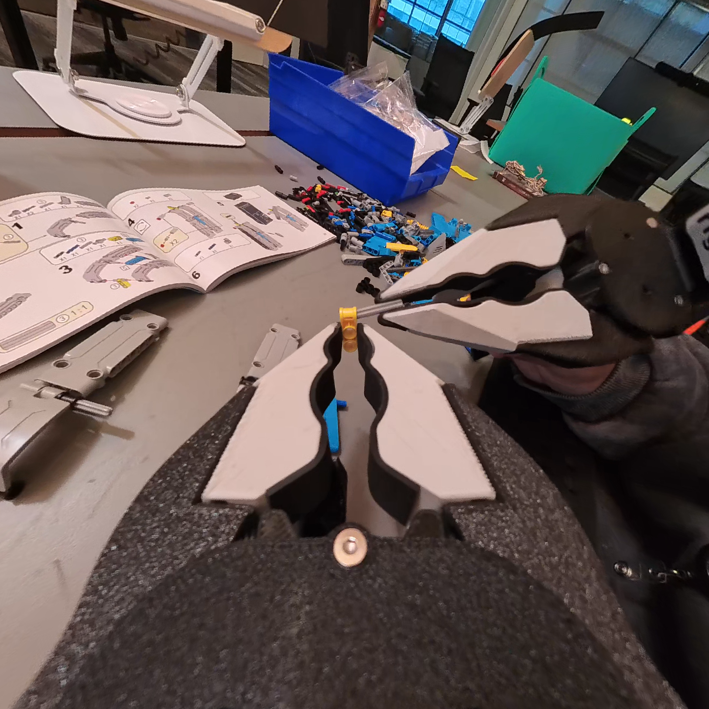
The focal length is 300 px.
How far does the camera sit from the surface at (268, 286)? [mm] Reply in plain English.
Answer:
The depth at the surface at (268, 286) is 272 mm.
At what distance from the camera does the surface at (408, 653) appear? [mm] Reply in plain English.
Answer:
The distance from the camera to the surface at (408, 653) is 41 mm.
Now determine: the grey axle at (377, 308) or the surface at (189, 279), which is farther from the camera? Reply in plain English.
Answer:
Given the grey axle at (377, 308) and the surface at (189, 279), the farther one from the lens is the surface at (189, 279).
